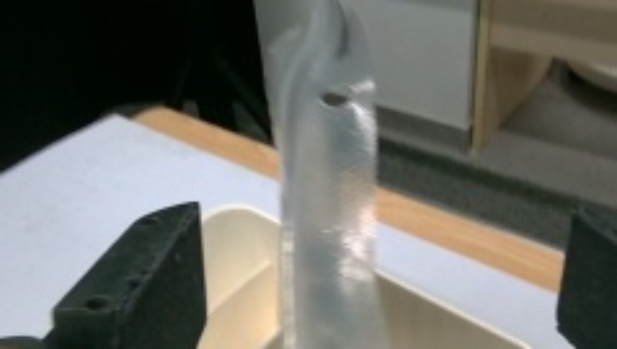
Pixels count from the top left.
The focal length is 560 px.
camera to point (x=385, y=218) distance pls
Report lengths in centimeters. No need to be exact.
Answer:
About 52 cm
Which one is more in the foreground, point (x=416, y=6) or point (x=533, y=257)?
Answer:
Point (x=533, y=257)
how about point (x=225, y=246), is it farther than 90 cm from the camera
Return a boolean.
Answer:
False
